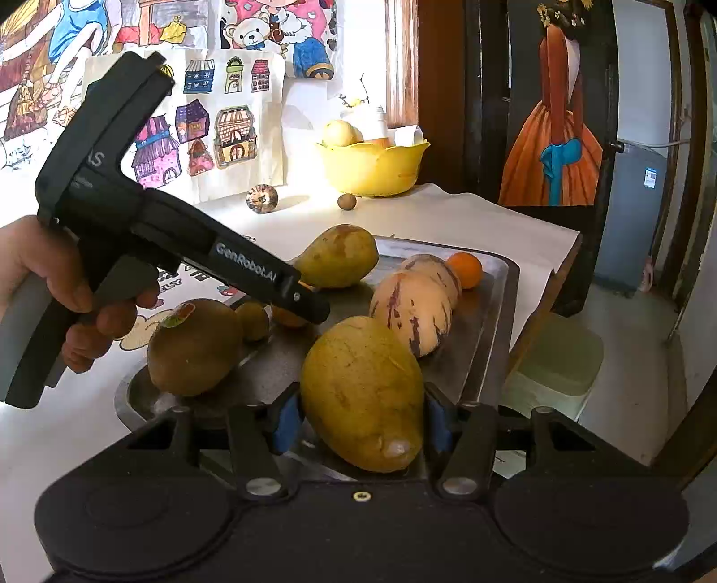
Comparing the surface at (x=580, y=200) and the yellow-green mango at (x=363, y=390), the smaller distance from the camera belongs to the yellow-green mango at (x=363, y=390).
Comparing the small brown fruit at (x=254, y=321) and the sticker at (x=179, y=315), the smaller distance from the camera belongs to the sticker.
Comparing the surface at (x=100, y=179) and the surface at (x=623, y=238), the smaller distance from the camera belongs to the surface at (x=100, y=179).
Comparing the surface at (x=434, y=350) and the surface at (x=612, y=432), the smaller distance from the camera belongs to the surface at (x=434, y=350).
